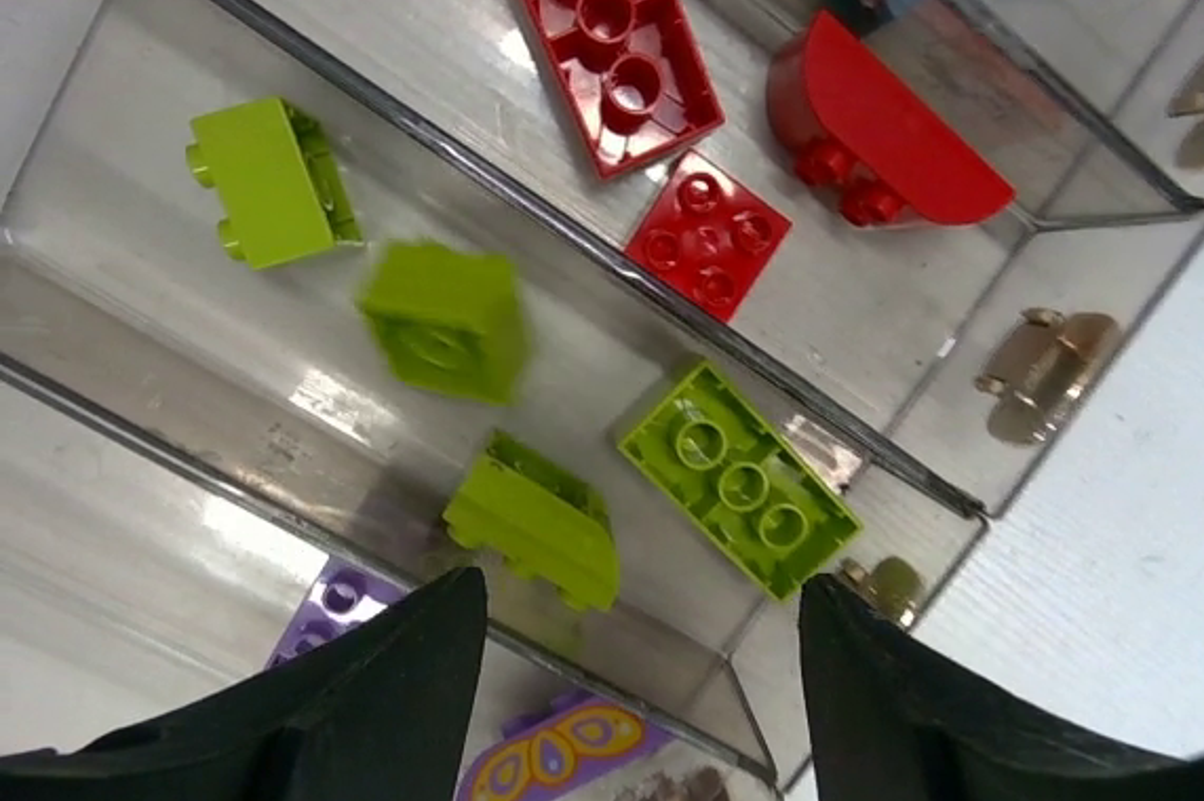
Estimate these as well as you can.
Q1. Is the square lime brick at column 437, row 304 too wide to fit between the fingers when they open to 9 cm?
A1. No.

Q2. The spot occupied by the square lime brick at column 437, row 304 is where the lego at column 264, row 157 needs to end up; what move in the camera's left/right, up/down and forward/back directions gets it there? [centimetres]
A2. Right by 3.4 cm, then down by 2.9 cm, then forward by 1.3 cm.

